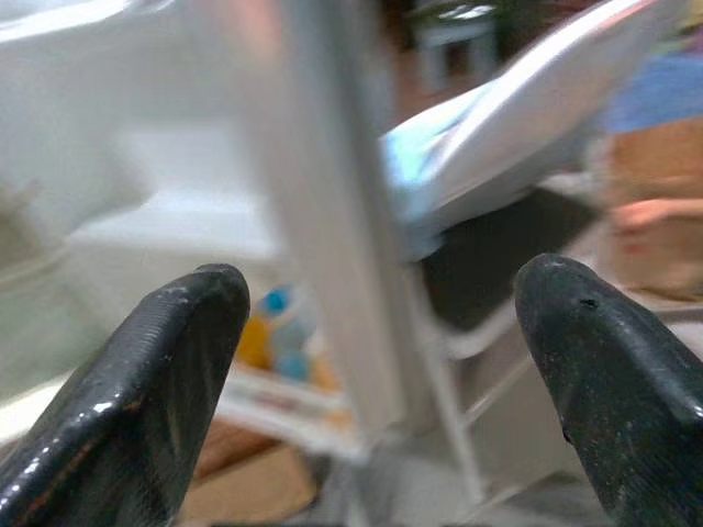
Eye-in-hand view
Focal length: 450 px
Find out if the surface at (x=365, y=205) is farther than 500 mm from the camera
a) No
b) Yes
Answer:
a
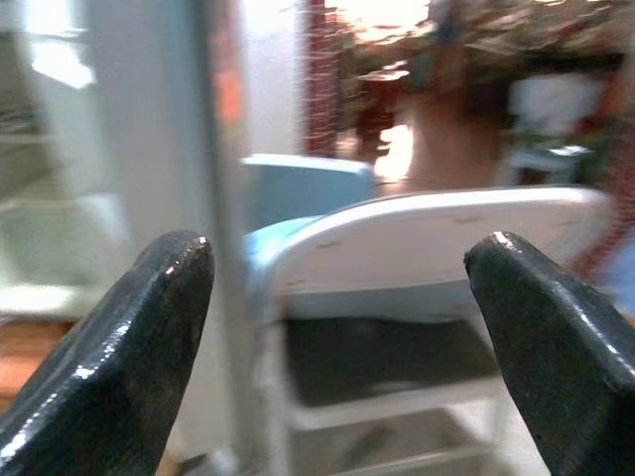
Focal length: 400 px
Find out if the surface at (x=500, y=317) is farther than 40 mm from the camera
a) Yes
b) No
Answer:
a
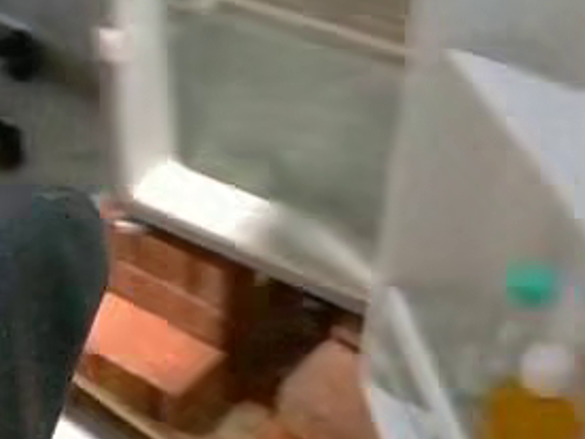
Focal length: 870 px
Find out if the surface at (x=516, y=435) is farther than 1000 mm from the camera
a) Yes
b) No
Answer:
b
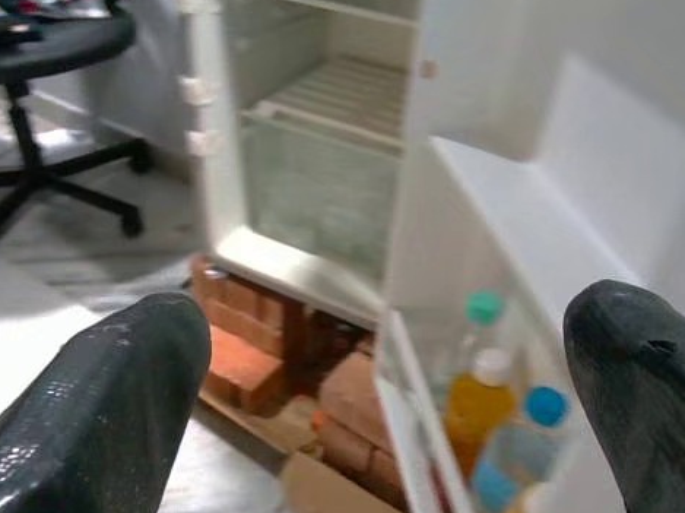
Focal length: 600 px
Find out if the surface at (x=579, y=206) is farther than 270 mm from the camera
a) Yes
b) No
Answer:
a
